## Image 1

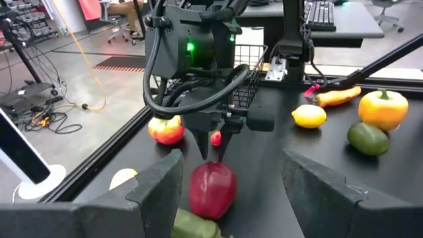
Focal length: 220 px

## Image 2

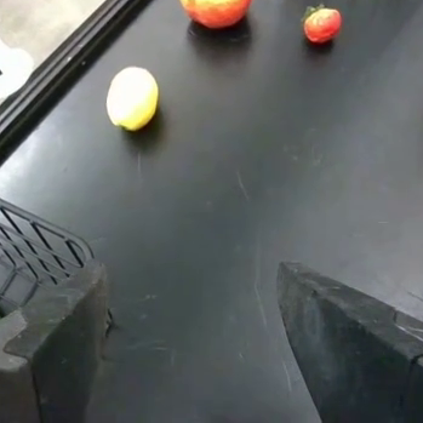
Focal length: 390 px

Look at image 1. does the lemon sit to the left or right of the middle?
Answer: Right.
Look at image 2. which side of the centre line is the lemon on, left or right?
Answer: Left.
